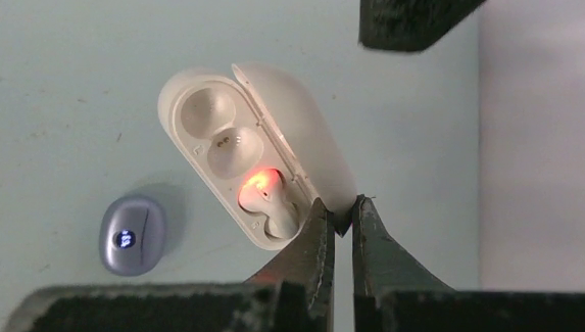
Question: For pixel [540, 107] and pixel [163, 222], how much farther from the camera is the first?
Answer: Approximately 133 mm.

Question: what is distance between pixel [33, 114] and pixel [34, 49]
Answer: Approximately 47 mm.

Question: Estimate depth: pixel [389, 171].
Answer: Approximately 516 mm.

Question: How far apart are pixel [540, 107] and pixel [449, 121] in real space, point to point?
Answer: Approximately 112 mm.

Question: Can you tell how far pixel [449, 121] is from the camera?
Answer: Approximately 561 mm.

Question: What's the as-the-crow-flies distance from pixel [389, 171] to pixel [550, 29]?
Answer: Approximately 258 mm.

